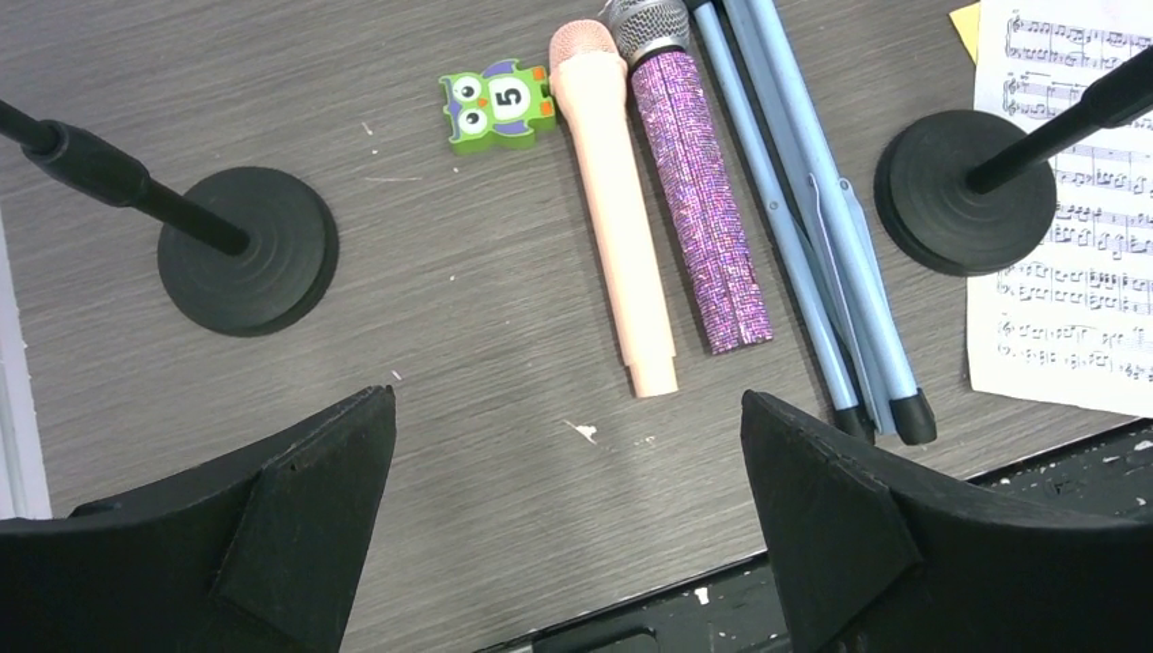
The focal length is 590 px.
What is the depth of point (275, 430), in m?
0.36
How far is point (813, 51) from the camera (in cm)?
39.6
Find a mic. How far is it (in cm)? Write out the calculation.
Position in the image: (662, 55)
Edges: (661, 178), (723, 161)
Span in the image = √((723 − 661)² + (178 − 161)²) = 64 px
Actual span ≈ 3.8 cm
Depth = focal length × actual span ÷ span in the image = 590 × 3.8 ÷ 64 = 35.0 cm
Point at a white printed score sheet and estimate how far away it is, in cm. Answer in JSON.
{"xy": [1062, 309], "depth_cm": 36.5}
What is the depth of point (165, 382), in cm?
36.1
